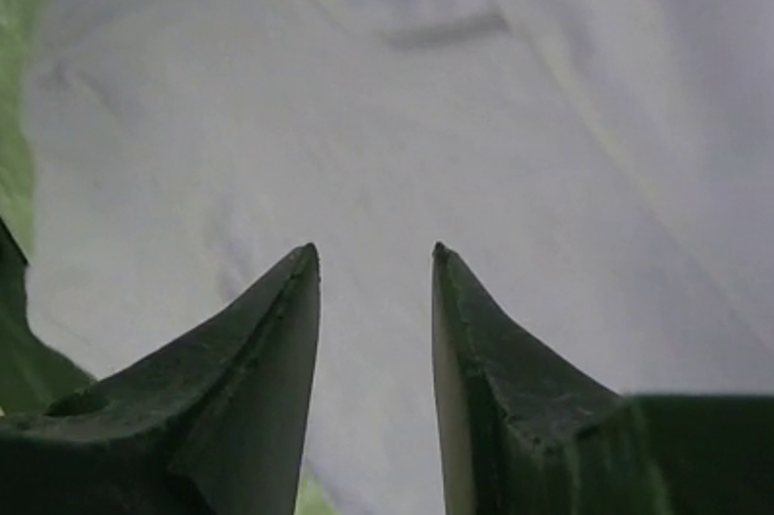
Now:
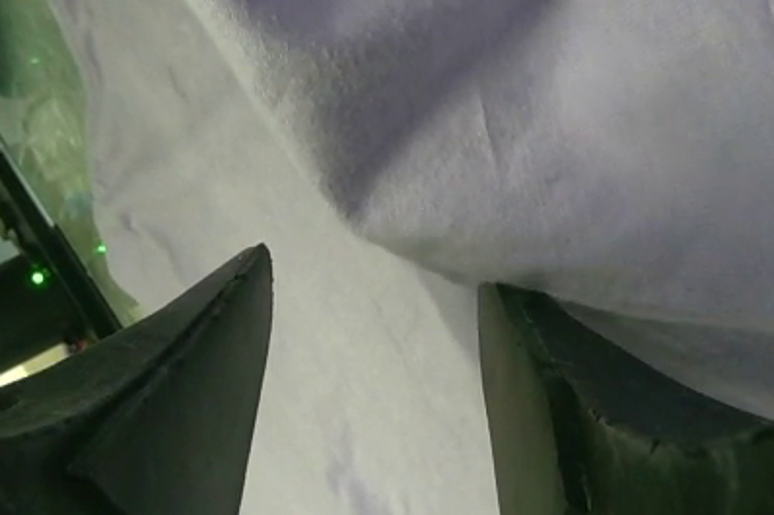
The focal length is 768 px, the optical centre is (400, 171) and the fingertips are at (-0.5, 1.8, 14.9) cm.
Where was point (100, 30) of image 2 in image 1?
out of view
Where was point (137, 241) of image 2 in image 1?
[63, 90]
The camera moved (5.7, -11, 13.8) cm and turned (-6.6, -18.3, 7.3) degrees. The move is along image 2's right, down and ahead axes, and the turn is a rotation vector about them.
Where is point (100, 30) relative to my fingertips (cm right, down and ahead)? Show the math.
In image 1: out of view, so can't triangulate
Depth by eye ~ 26.3 cm
Right of the camera = (x - centre x) * depth / focal length = (100 - 400) * 26.3 / 768 = -10.3 cm
Down from the camera = (y - centre y) * depth / focal length = (30 - 171) * 26.3 / 768 = -4.8 cm
From the fingertips = (right, down, depth) - fingertips = (-10.3, -4.8, 26.3) - (-0.5, 1.8, 14.9) = (-9.8, -6.6, 11.4) cm
Would closing now pinch that exact spot? no
